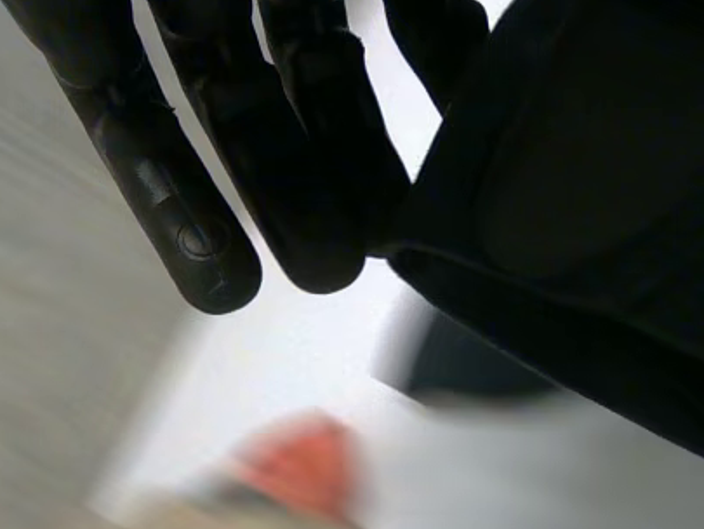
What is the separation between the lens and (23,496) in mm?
570

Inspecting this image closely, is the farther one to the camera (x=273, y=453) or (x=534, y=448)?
(x=273, y=453)

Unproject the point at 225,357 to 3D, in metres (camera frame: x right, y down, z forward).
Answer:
(-0.106, 0.079, 0.580)

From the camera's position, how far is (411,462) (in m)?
0.326

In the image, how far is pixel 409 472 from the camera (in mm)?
324

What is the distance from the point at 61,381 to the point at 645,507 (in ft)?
1.647

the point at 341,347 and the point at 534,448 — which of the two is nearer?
the point at 534,448

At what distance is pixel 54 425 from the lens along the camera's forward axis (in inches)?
23.02

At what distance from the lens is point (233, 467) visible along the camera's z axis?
1.513 feet

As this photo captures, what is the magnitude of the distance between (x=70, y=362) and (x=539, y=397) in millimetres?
443

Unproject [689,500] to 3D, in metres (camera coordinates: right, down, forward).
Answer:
(0.113, 0.079, 0.216)

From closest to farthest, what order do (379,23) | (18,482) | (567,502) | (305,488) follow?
(567,502) → (305,488) → (18,482) → (379,23)

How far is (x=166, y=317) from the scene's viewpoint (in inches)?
25.14

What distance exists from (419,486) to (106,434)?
38.5 centimetres

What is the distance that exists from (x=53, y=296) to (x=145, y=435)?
0.147 metres

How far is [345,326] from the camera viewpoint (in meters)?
0.446

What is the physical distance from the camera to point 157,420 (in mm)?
629

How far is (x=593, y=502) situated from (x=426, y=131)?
32.4 centimetres

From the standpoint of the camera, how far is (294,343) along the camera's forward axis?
0.491 meters

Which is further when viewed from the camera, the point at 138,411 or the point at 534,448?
the point at 138,411

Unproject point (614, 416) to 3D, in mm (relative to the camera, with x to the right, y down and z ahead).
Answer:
(102, 59, 255)

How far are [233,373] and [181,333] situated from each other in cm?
11.9

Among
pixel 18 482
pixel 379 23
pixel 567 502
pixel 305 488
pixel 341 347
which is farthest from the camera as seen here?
pixel 379 23
